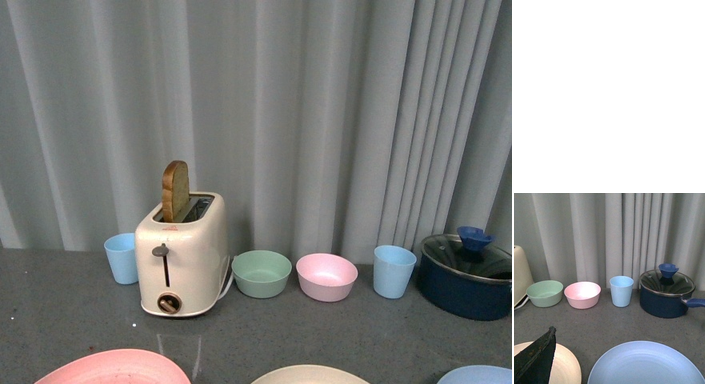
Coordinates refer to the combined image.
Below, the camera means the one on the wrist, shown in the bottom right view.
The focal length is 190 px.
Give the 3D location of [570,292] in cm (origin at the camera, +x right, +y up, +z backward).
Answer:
(-13.2, -1.5, -64.8)

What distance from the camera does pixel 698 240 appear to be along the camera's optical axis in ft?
2.02

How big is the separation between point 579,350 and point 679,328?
11.00 inches

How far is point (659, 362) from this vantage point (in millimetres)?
408

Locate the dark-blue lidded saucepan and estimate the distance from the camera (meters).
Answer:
[666,298], 0.517 meters

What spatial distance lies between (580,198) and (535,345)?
1.823 ft

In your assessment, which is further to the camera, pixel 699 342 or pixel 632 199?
pixel 632 199

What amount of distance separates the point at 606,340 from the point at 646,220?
0.37 meters

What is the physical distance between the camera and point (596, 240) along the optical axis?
2.137 ft

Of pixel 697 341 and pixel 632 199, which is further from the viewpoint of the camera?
pixel 632 199

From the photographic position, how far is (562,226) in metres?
0.65

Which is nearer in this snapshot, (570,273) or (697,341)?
(697,341)

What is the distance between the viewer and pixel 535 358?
79mm

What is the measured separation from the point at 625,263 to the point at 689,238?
0.22m

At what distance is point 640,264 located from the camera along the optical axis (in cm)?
65.6

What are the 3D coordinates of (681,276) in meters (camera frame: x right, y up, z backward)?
(0.233, 0.038, -0.602)

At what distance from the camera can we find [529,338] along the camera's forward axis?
1.606 feet

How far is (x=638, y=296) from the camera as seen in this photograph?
667mm
